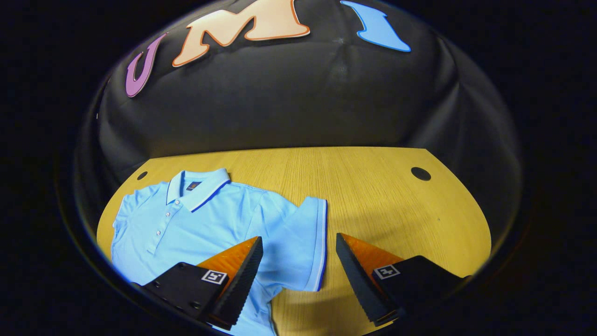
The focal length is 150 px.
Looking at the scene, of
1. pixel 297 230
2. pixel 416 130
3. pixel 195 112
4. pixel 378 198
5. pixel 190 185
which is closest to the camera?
pixel 297 230

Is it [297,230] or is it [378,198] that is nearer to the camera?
[297,230]

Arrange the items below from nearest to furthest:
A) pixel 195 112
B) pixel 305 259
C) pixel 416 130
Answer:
pixel 305 259
pixel 195 112
pixel 416 130

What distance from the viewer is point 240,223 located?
0.643 feet

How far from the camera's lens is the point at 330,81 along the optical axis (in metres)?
0.27

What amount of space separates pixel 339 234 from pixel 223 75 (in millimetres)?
422

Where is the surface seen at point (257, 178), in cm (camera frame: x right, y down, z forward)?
(-8.4, 1.3, 29.3)

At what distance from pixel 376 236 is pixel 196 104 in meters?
0.51

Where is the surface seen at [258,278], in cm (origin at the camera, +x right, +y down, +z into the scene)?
(-4.5, 13.6, 12.3)

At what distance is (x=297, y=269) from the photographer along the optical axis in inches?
5.22

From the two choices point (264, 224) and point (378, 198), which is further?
point (378, 198)

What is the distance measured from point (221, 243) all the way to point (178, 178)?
0.816 feet

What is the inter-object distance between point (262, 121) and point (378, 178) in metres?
0.31

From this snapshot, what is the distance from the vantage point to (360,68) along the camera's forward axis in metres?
0.24

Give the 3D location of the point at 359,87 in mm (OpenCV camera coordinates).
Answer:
(145, -228, 278)

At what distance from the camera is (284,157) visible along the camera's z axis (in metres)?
0.36

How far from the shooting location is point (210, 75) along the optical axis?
243mm

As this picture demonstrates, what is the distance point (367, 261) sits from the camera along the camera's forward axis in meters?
0.08

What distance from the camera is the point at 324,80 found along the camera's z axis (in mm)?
272

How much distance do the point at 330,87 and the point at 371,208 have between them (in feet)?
0.98

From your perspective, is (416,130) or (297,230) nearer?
(297,230)

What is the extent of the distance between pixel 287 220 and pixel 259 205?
5.8 cm

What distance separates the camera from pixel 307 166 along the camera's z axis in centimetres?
32.1
